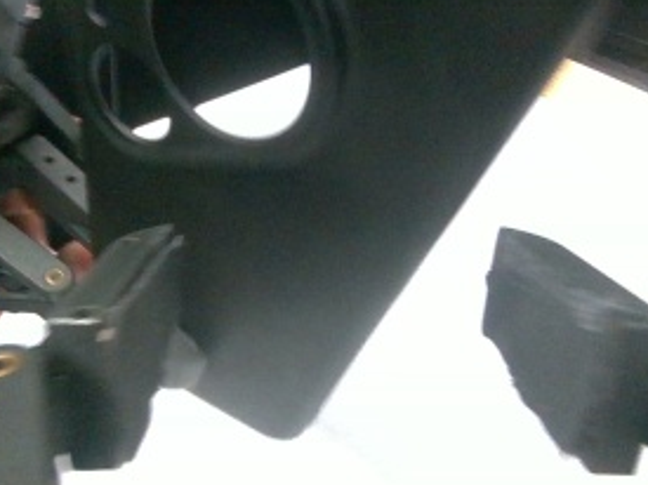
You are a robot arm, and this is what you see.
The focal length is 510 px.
(1) What distance separates the point at [232, 215] from the camera? Roughly is fine. Say it as you would aloud.
Solution: Five inches.
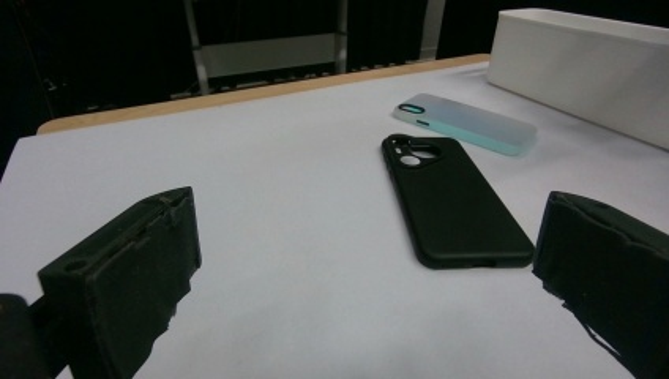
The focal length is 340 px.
(2) What distance separates the point at [639, 128] from the camera? Roughly is fine. Say it as you would aloud.
Solution: Fourteen inches.
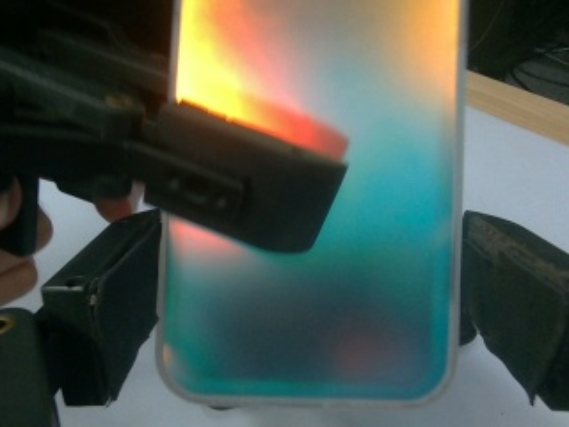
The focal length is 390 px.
(3) What distance separates the point at [265, 185] from the camera? Roughly is fine. Say it as you would aloud.
Solution: Three inches.
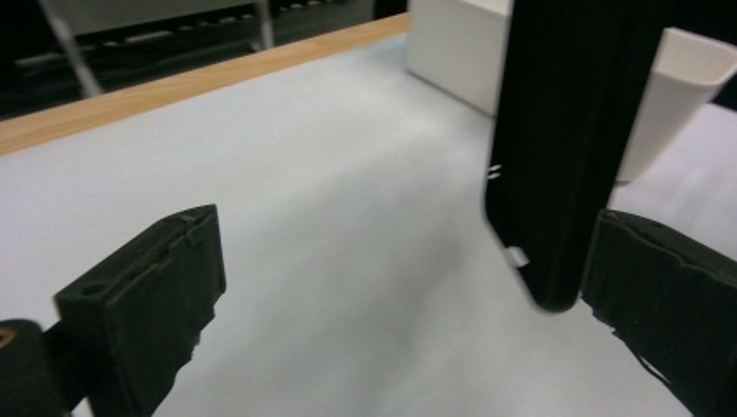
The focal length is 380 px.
(4) What distance separates the point at [656, 89] from the camera? Roughly is fine. Say it as you would aloud.
Solution: Ten inches.
